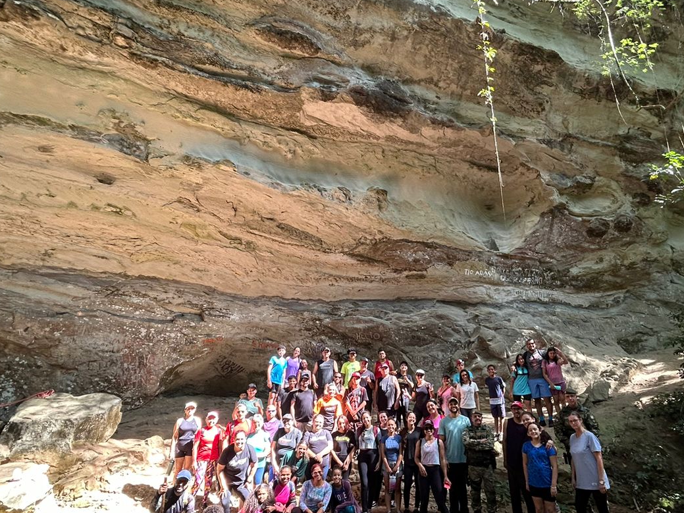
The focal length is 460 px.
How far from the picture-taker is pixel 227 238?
974 cm

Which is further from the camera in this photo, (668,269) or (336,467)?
(668,269)

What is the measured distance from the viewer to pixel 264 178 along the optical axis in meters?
9.02

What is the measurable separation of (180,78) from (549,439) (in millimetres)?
7910

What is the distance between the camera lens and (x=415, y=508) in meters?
5.83

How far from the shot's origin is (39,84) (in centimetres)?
766

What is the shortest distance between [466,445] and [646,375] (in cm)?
676

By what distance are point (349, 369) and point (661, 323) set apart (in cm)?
896

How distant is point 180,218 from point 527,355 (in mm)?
7131

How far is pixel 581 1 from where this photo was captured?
8252 millimetres

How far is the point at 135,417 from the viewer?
30.5ft

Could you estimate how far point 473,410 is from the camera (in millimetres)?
7544

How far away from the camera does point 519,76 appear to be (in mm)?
10522

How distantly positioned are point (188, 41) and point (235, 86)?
3.16 feet

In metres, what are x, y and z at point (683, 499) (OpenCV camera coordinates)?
(4.97, 3.54, 5.99)

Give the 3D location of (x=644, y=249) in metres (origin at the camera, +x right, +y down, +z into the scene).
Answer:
(8.42, -0.16, 11.91)

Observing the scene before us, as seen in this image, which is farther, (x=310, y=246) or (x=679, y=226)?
(x=679, y=226)

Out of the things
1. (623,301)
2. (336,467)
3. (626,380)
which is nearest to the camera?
(336,467)

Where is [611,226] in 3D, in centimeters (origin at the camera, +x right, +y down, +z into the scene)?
(727, -79, 1163)

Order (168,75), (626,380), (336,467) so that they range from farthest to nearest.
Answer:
(626,380), (168,75), (336,467)

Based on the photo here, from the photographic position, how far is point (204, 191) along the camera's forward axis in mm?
9030

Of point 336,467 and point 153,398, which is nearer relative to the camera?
point 336,467

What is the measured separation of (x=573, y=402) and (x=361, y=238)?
18.7 feet
